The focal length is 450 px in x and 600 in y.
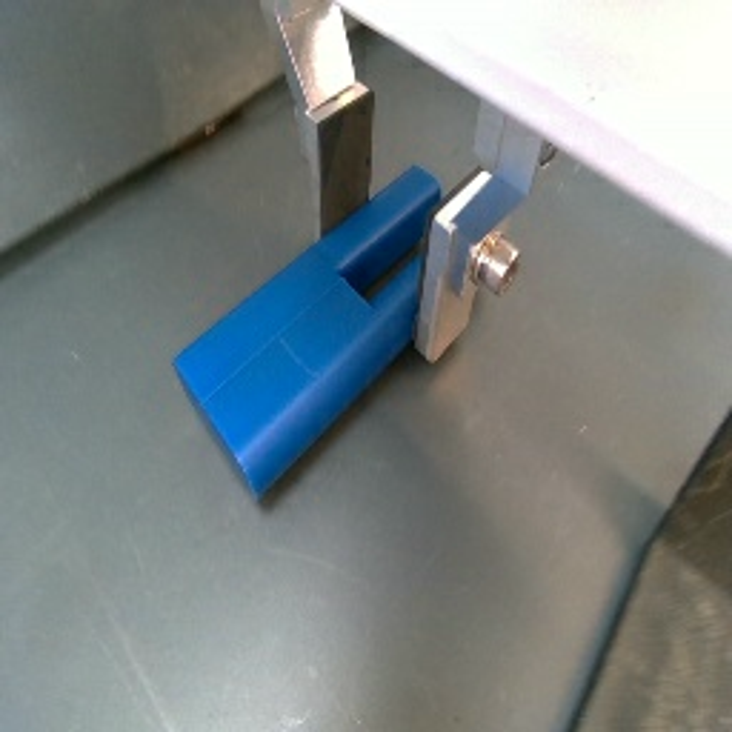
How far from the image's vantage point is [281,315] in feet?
0.453

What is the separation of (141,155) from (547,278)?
0.549 ft

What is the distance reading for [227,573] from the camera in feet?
0.376

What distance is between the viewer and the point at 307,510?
0.401 feet

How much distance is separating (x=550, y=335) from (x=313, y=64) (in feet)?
0.325

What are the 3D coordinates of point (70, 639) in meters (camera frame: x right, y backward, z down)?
(-0.070, -0.108, 0.049)

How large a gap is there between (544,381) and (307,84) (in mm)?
99

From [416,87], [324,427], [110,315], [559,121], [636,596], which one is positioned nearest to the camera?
[559,121]

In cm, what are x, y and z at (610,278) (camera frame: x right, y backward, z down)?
(9.1, -16.1, -2.4)

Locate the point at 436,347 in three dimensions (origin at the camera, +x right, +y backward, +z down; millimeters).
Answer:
(24, -138, -5)

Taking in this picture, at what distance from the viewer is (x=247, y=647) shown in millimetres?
106

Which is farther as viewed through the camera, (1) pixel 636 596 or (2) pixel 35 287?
(2) pixel 35 287

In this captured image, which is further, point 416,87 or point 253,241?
point 416,87

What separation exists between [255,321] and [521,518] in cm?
8.7

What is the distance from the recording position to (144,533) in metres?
0.120

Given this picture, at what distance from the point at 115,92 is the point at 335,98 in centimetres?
10.4

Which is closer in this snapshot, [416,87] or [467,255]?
[467,255]

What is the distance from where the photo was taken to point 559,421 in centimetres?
13.3

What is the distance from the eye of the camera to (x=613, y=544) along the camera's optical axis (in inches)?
4.55

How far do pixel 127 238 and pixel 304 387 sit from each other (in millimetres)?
102

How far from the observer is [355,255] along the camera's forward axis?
15.3cm

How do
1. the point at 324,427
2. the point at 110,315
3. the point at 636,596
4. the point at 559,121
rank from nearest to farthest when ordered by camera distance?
the point at 559,121 → the point at 636,596 → the point at 324,427 → the point at 110,315

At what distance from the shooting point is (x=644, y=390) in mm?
138
